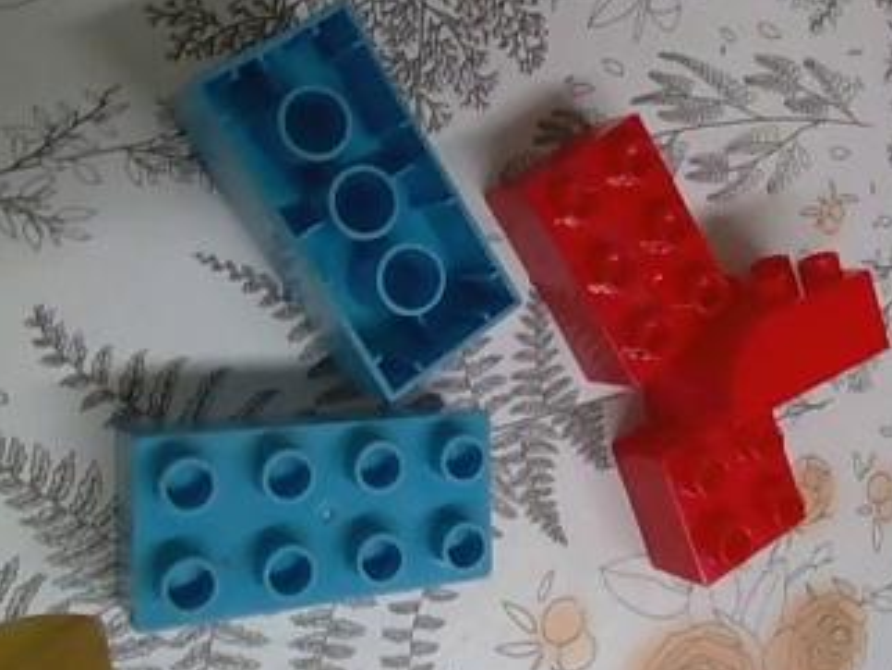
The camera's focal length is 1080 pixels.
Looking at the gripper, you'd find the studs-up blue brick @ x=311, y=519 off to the left in this shot.
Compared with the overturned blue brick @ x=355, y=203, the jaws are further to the right in the image.
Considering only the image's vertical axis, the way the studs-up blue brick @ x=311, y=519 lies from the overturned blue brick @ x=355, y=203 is down.
